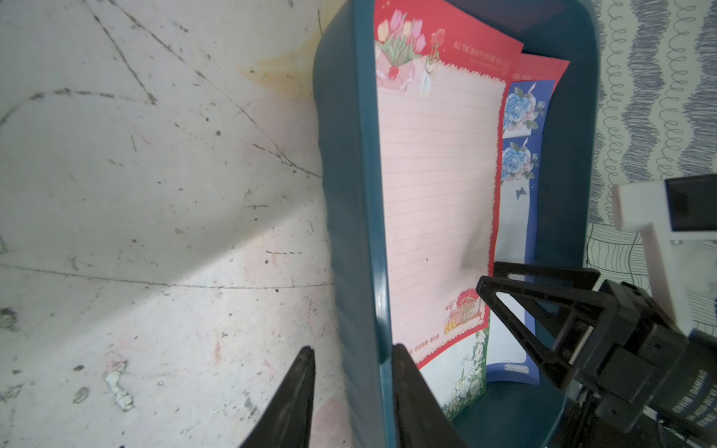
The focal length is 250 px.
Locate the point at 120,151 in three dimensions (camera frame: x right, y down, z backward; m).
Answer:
(-0.095, -0.025, -0.103)

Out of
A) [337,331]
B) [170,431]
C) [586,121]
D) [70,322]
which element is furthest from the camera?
[586,121]

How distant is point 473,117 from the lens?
0.674 ft

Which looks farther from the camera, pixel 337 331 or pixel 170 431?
pixel 337 331

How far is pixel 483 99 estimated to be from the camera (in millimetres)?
206

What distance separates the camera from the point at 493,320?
266 millimetres

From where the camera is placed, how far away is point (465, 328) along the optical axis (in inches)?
9.71

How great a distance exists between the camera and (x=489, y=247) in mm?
246

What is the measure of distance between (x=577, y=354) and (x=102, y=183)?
26.8 cm

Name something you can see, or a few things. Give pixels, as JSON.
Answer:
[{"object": "storage box", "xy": [350, 174]}]

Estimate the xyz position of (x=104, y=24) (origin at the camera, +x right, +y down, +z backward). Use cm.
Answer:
(-9.6, -6.9, -9.6)

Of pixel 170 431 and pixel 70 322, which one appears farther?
pixel 170 431

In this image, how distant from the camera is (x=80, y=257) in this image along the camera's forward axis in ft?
0.327

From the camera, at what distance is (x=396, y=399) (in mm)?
86

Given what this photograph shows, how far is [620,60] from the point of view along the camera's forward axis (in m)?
0.347

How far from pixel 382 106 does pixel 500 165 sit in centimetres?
14.6

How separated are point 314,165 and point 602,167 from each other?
0.510 m

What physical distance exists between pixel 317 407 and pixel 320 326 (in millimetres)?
55
